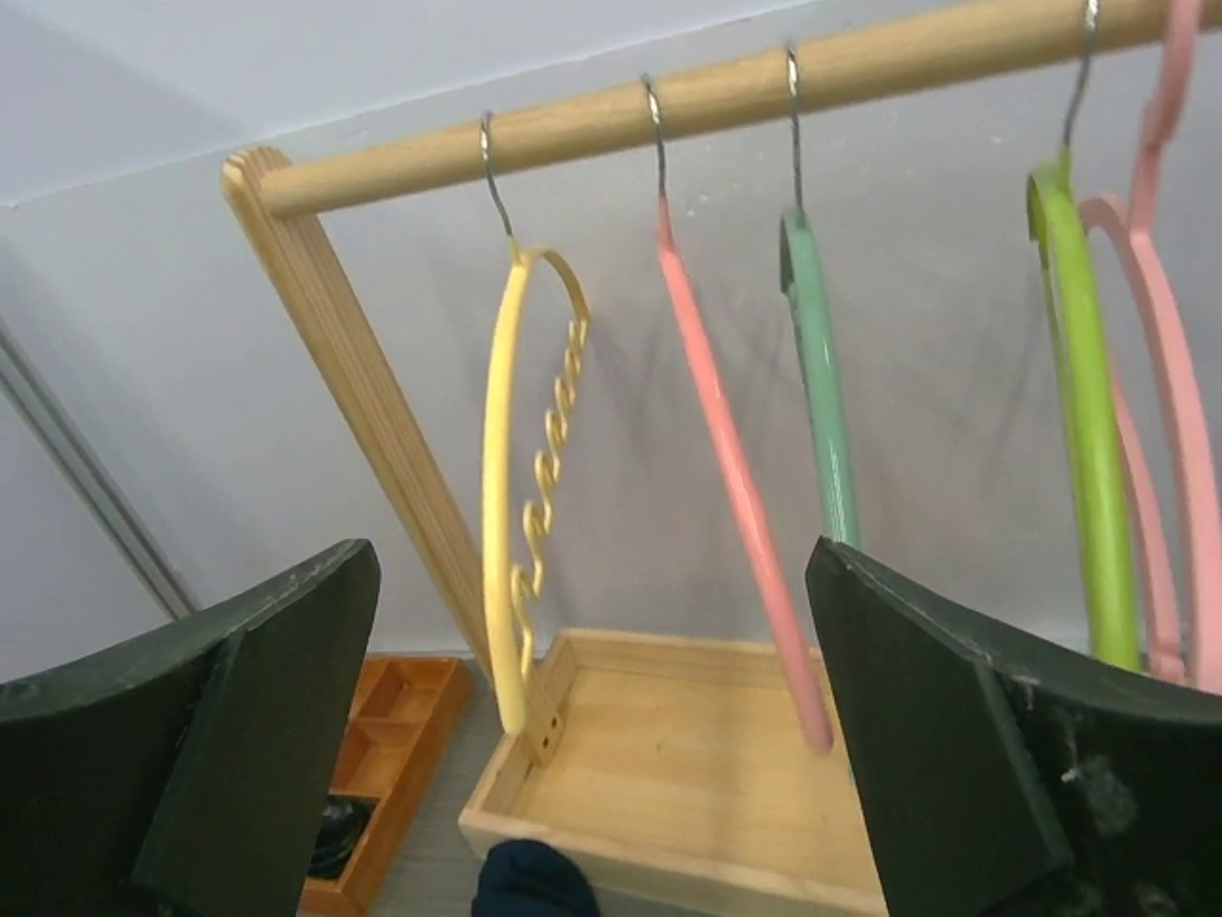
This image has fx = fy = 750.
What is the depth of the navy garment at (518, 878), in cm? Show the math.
Real span: about 8.4 cm
Endpoints: (480, 878), (585, 878)
Apparent span = 585 - 480 = 105 px
Distance = focal length * real span / apparent span = 750 * 8.4 / 105 = 60.0 cm
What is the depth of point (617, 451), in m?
0.72
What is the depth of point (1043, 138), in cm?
50.3
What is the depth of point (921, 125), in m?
0.52
